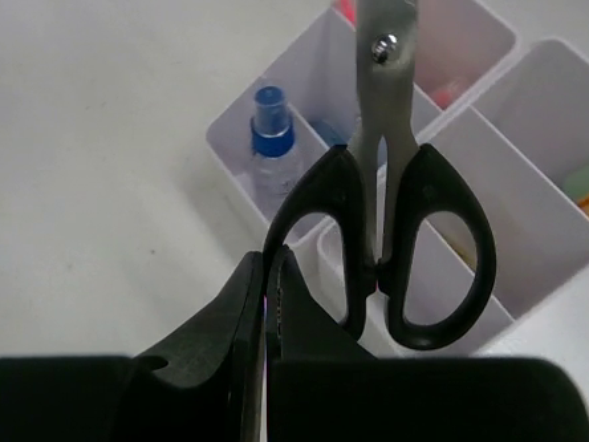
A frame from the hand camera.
In camera coordinates, the blue cap at 271,125 has a depth of 25.4 cm.
From the image, the width of the blue cap at 271,125 is estimated at 1.9 cm.
The scissors at 425,185 lies at a distance from the blue cap at 271,125 of about 13.5 cm.
